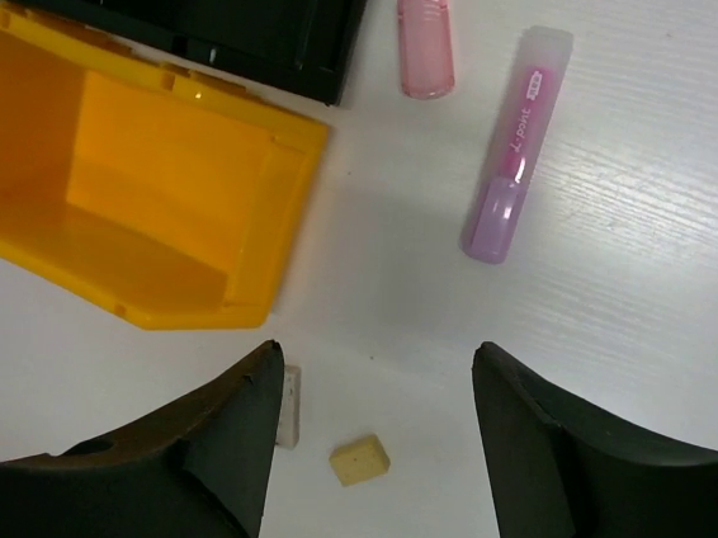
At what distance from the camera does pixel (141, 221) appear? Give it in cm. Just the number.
32.9
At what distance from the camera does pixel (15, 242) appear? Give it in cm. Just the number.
26.9
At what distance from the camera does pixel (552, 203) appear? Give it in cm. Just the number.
25.6
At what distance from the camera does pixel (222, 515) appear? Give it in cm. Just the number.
9.2
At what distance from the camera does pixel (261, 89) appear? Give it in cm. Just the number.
28.5
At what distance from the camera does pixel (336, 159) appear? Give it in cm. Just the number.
28.5
